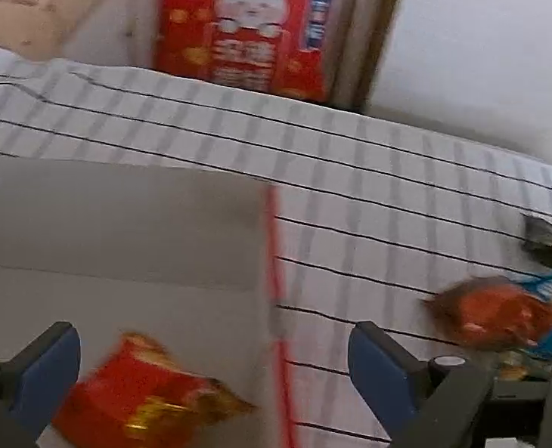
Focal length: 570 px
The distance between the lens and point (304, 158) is 56.0 cm.
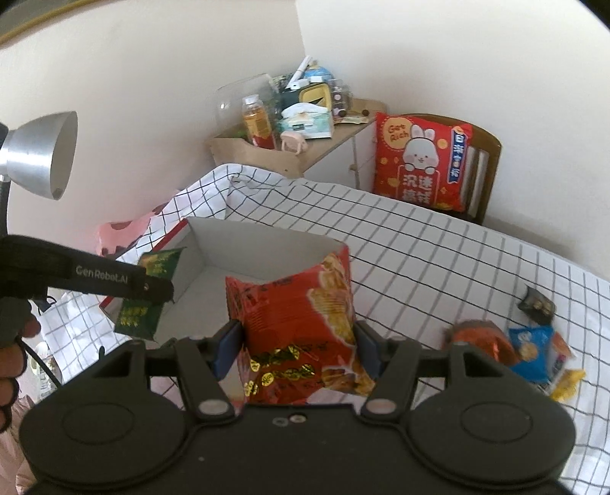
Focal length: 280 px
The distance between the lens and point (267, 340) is 12.1 cm.
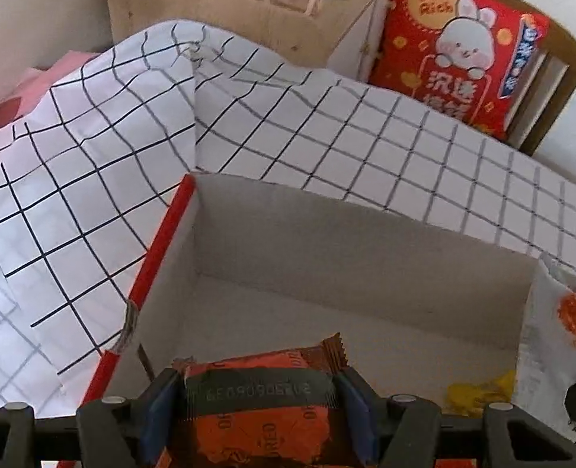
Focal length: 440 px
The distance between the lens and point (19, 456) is 6.3 cm.
